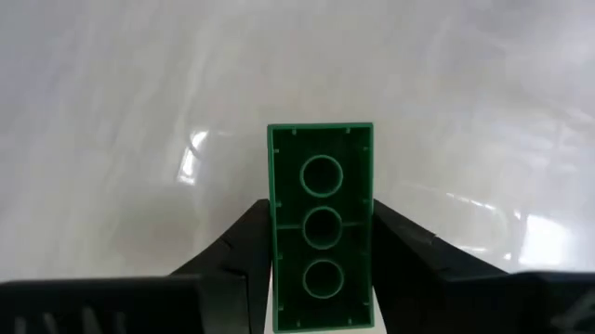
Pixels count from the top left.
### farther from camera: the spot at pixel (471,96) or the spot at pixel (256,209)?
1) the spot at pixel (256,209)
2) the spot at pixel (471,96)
2

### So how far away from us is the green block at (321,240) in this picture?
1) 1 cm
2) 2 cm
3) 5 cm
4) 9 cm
4

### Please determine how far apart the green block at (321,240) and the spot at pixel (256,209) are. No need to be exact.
2 cm

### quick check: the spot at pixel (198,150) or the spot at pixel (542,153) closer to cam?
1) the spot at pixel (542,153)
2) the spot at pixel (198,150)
2

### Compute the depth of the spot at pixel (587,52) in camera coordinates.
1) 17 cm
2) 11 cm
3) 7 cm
1

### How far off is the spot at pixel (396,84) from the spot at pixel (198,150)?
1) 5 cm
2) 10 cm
2

